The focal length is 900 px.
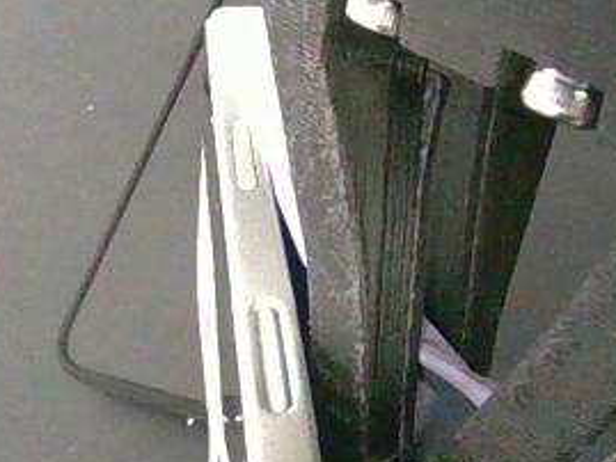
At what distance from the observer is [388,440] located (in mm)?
101

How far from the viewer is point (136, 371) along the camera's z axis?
247 mm

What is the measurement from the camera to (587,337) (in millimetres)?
70

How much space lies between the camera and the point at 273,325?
106 millimetres

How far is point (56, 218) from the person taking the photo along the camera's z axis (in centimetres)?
30.2

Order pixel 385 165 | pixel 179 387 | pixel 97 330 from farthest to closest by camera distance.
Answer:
pixel 97 330 → pixel 179 387 → pixel 385 165

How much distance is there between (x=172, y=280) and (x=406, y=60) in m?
0.18

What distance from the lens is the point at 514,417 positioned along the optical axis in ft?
0.26

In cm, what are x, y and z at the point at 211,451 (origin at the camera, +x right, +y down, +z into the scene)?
(-2.4, 5.4, 21.7)

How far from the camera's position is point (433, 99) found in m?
0.10

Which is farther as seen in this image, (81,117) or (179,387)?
(81,117)

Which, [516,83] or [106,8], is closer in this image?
[516,83]

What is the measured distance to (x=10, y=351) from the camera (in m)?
0.28

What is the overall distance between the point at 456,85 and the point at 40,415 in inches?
7.77

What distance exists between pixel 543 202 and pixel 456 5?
0.540 ft

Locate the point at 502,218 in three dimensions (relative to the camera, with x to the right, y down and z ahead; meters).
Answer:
(0.024, -0.001, 0.111)

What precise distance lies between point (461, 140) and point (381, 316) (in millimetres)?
25

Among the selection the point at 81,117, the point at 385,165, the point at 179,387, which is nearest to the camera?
the point at 385,165

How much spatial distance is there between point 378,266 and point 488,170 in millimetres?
21

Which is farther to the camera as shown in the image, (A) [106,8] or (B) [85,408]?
(A) [106,8]

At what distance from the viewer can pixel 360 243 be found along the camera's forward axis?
9.4cm

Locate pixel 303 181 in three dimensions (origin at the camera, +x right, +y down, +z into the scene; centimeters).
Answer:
(0.0, -0.5, 9.5)
